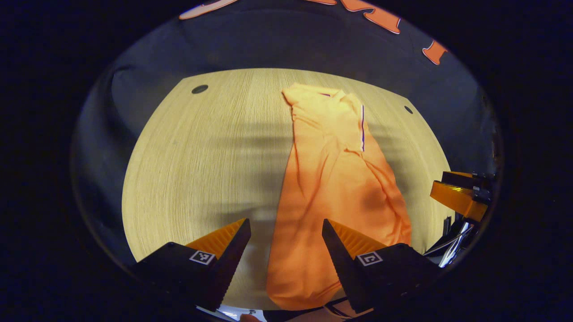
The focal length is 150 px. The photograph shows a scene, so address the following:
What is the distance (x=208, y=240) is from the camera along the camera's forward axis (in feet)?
0.295

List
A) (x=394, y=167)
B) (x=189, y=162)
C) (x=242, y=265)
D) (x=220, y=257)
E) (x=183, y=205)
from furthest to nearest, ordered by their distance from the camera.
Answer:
(x=394, y=167), (x=189, y=162), (x=183, y=205), (x=242, y=265), (x=220, y=257)

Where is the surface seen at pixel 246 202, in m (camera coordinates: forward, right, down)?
(0.220, -0.066, 0.071)

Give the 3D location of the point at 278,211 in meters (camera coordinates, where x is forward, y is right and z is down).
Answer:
(0.216, -0.014, 0.085)

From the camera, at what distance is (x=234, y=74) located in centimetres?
40.4

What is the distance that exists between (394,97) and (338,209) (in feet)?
2.309

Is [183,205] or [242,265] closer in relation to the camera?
[242,265]

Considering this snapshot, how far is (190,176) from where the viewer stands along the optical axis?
8.87 inches

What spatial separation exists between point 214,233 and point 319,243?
0.528ft

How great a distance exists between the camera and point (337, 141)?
0.939 feet

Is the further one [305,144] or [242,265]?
[305,144]

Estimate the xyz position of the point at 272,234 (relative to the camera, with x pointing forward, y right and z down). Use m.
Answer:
(0.200, -0.023, 0.124)

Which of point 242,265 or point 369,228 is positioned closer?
point 242,265

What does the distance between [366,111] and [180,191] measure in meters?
0.543

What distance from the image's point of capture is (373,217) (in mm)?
214

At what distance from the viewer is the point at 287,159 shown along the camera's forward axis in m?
0.264

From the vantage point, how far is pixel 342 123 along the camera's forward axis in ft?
1.026

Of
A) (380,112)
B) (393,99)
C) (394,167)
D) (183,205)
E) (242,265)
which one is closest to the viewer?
(242,265)

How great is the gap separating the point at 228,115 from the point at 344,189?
31.3 cm

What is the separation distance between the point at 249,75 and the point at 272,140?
340 millimetres

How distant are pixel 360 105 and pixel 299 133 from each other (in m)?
0.226

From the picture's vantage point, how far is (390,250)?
61mm

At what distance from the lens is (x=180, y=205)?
0.198 metres
